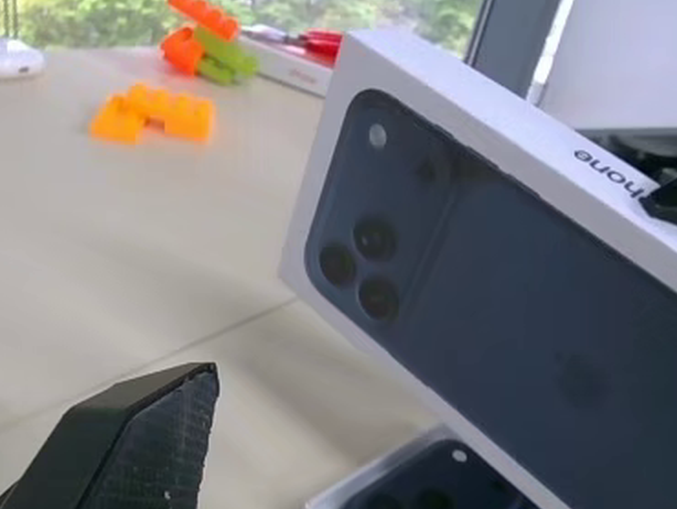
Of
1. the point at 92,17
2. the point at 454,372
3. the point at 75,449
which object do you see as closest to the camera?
the point at 75,449

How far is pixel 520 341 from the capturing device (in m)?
0.20

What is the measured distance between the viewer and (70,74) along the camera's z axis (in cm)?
58.7

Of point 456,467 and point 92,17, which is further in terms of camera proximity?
point 92,17

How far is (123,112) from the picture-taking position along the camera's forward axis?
0.51m

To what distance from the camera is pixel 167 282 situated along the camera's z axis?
0.37m

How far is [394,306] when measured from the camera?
0.23m

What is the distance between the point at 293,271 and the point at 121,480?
19.4 cm

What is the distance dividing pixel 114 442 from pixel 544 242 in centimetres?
14.1

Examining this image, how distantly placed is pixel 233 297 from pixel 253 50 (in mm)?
402

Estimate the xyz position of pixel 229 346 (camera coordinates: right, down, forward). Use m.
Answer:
(-0.049, 0.043, 0.337)

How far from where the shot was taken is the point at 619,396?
0.18m

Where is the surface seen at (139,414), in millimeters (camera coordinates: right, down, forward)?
(-21, 17, 77)

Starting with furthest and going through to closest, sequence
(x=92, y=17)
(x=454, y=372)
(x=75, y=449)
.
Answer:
(x=92, y=17) → (x=454, y=372) → (x=75, y=449)

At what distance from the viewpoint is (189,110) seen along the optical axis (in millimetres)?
532

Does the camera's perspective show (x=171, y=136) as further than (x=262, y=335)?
Yes

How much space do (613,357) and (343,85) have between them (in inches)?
4.39

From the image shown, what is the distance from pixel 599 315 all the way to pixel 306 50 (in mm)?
615

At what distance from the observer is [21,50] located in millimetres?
539

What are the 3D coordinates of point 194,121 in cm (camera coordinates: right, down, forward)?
(-9.8, -9.1, 53.1)

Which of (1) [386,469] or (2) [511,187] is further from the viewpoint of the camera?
(1) [386,469]

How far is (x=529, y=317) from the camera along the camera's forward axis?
0.20 metres

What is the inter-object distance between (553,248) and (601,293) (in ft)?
0.06
